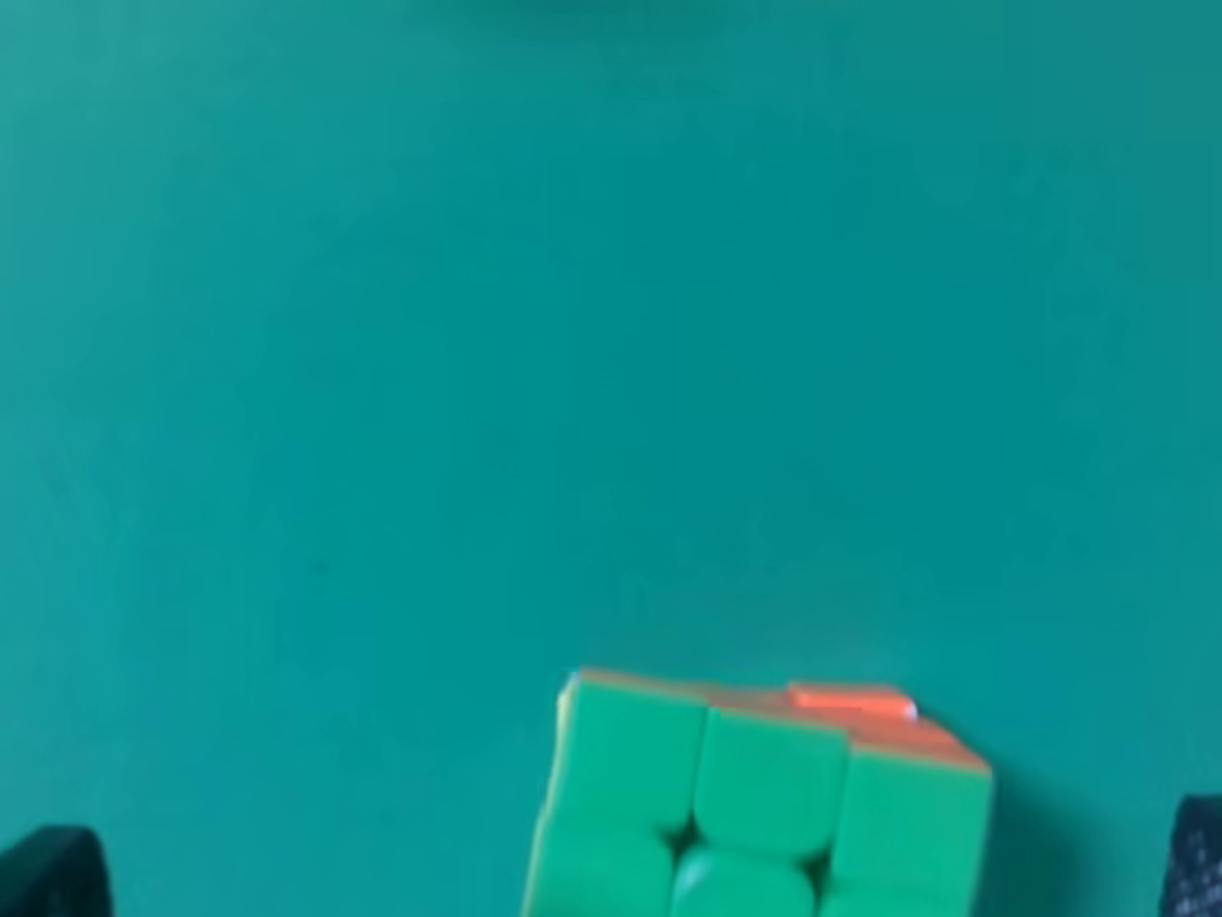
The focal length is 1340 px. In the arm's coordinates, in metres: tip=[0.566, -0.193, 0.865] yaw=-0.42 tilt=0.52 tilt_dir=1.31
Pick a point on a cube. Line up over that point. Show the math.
Cube: at (743, 911)
Going straight down, the gripper lands at: (625, 813)
Error right in the picture ≈ 0.014 m
Error up in the picture ≈ -0.011 m
Picture right, in the arm's axes = (cos(yaw), sin(yaw)) = (cos(-0.42), sin(-0.42)) = (0.913, -0.408)
Picture up, in the arm's axes = (-sin(yaw), cos(yaw)) = (0.408, 0.913)
Move = error right × picture right + error up × picture up = 0.014 × (0.913, -0.408) + (-0.011) × (0.408, 0.913) = (0.008, -0.016) m
Goal = tip + move = (0.566, -0.193) + (0.008, -0.016) = (0.574, -0.209) m
Length of the move = √(0.008² + (-0.016)²) = 0.018 m
Lined up already (within 0.02 m)? 0.018 < 0.02, so yes
